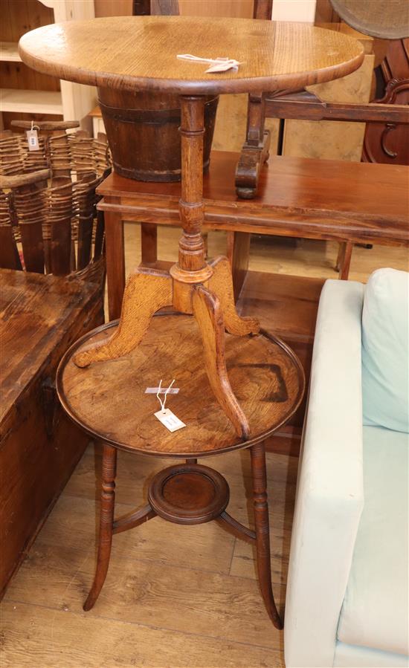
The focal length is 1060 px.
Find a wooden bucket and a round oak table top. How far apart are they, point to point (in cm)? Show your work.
Wooden bucket: at (149, 133), depth ≈ 257.0 cm
Round oak table top: at (197, 37), depth ≈ 222.6 cm
Difference across the image ≈ 18.1 cm
Depth difference = 257.0 - 222.6 = 34.4 cm
Distance = √(difference across the image² + depth difference²) = √(18.1² + 34.4²) = 38.9 cm
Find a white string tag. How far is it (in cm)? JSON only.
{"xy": [213, 62], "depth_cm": 196.6}
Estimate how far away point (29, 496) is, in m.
2.568
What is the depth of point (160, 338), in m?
2.488
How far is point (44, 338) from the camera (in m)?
2.625
